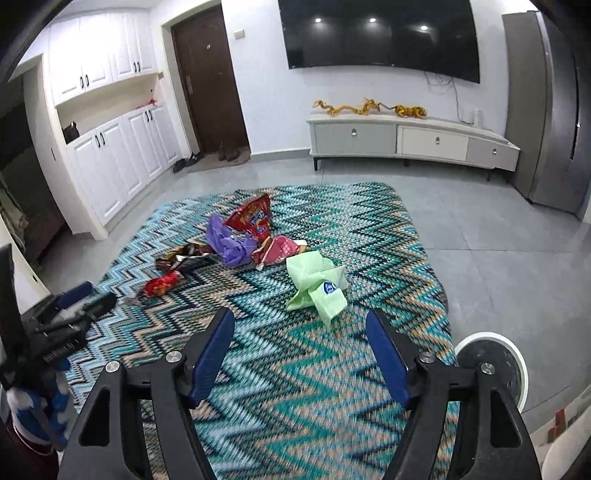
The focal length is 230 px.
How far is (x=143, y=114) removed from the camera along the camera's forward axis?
5.493ft

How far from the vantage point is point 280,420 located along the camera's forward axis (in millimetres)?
161

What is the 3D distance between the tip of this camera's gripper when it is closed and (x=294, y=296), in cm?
11.5

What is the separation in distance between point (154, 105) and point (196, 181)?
3.887 feet

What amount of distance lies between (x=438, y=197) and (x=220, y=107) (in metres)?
2.423

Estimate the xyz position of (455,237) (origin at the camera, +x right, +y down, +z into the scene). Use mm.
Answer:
(779, -71, 947)

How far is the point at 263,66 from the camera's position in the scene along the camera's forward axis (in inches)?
53.34

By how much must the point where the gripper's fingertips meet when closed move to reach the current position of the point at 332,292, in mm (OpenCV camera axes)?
(29, 1, 83)

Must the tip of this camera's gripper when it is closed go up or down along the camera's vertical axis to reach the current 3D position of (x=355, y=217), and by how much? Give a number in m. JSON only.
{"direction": "up", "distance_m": 0.093}

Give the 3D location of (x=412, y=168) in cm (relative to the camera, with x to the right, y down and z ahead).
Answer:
(87.5, -65.1, 154.7)

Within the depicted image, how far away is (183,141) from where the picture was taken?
231.5 centimetres

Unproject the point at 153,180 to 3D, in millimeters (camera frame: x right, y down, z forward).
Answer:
(-1607, -788, 2039)

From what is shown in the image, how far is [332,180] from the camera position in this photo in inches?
59.32

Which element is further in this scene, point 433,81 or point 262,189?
point 433,81

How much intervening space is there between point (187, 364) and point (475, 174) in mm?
2175

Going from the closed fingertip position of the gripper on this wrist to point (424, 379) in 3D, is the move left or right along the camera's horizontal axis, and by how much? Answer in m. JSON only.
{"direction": "right", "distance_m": 0.044}

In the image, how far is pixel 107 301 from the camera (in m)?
0.158

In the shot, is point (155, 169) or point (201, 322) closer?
point (201, 322)

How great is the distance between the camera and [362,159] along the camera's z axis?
172.8 centimetres

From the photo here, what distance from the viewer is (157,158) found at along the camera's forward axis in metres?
2.035

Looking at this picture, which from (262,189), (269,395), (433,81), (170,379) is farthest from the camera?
(433,81)

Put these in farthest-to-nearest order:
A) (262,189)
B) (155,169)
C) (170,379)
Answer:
(155,169), (262,189), (170,379)

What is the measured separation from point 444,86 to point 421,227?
131.2 cm

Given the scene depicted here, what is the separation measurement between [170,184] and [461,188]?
269.5 centimetres

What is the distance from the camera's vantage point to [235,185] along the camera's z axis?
169.6 cm

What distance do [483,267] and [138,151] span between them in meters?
2.899

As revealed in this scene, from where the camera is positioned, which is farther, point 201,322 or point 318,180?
point 318,180
